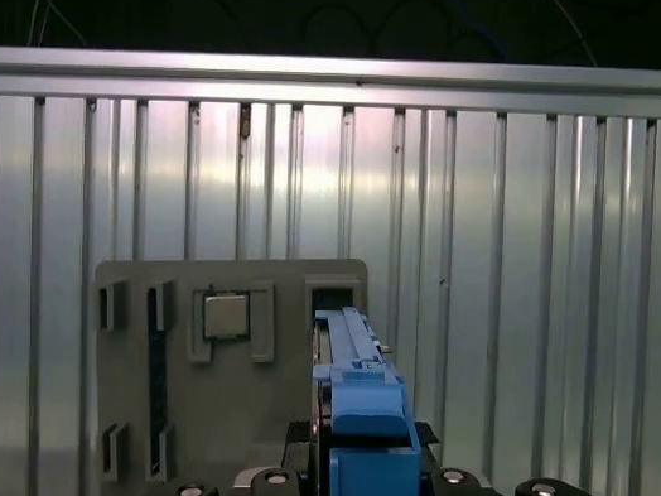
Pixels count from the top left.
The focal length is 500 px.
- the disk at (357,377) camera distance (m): 0.141
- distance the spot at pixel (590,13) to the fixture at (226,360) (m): 1.278
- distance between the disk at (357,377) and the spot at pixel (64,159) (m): 0.340
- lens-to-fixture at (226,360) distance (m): 0.379
